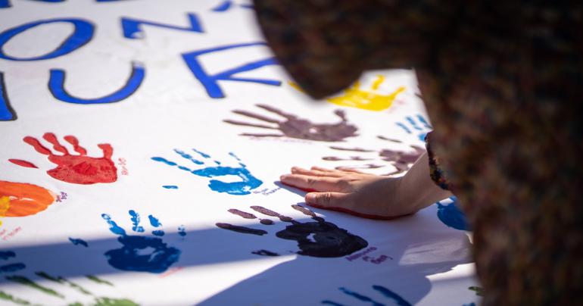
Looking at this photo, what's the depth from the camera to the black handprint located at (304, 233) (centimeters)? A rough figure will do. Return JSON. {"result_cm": 119}
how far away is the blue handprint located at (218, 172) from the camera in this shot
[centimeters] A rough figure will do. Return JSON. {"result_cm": 130}
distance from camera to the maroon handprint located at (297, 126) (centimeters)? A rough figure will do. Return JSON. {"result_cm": 146}
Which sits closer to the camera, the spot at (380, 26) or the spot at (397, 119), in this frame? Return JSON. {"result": "spot at (380, 26)"}
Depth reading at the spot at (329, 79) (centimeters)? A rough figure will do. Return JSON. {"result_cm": 88}
